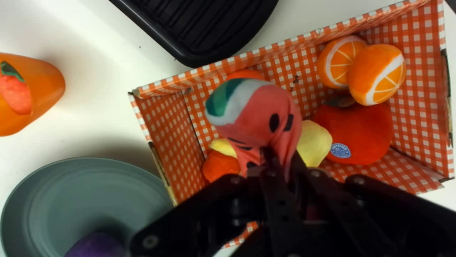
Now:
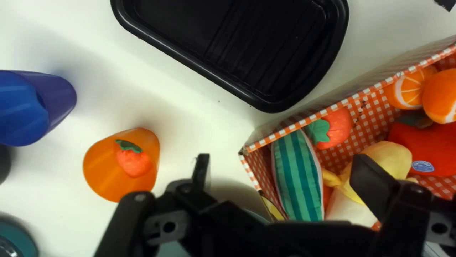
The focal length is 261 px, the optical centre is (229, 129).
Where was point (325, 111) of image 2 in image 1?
[234, 60]
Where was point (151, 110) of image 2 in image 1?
[59, 42]
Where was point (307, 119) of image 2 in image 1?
[211, 65]
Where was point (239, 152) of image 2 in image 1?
[129, 92]
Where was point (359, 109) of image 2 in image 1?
[291, 84]
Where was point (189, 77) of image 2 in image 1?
[107, 12]
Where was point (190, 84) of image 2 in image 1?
[107, 20]
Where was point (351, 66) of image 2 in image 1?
[289, 34]
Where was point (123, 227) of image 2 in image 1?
on the gripper
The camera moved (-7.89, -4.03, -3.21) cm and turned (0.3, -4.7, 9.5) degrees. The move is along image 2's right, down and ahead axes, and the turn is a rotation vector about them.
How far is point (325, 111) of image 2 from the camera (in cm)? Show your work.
In image 1: (234, 60)
Lens distortion: small
With the camera's turn undone = (234, 60) rotated by (-0.3, 4.7, -9.5) degrees = (244, 60)
Disparity in x = 244 - 325 = -81 px
Pixels from centre = 244 - 229 = 15 px
Depth = (focal length * move right - pixels from centre * move ahead) / disparity = (261 * (-7.89) - 15 * (-3.21)) / (-81) = (-2059.29 - (-48.15)) / (-81) = -2011.14 / (-81) = 24.8 cm
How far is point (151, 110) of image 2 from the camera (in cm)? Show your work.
In image 1: (59, 42)
Lens distortion: small
With the camera's turn undone = (59, 42) rotated by (-0.3, 4.7, -9.5) degrees = (77, 74)
Disparity in x = 77 - 151 = -74 px
Pixels from centre = 77 - 229 = -152 px
Depth = (focal length * move right - pixels from centre * move ahead) / disparity = (261 * (-7.89) - (-152) * (-3.21)) / (-74) = (-2059.29 - 487.92) / (-74) = -2547.21 / (-74) = 34.4 cm
